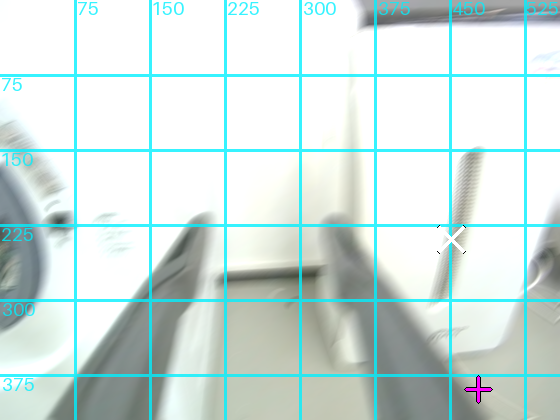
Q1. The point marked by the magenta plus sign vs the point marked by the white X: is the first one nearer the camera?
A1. No.

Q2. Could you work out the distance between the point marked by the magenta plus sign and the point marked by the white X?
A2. 345 millimeters.

